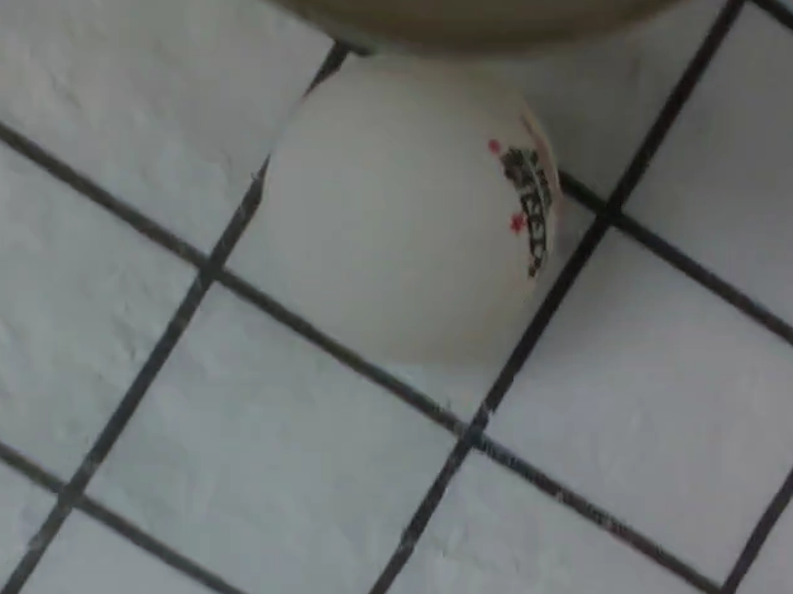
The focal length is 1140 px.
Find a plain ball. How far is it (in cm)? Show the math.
Location: (412, 196)
Endpoints: (263, 193), (554, 229)
Apparent size = sqrt((554 - 263)^2 + (229 - 193)^2) = 293 px
Actual size ≈ 4.0 cm
Depth = focal length * actual size / apparent size = 1140 * 4.0 / 293 = 15.6 cm
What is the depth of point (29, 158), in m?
0.174
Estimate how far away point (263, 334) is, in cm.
17.8
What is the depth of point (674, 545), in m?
0.186
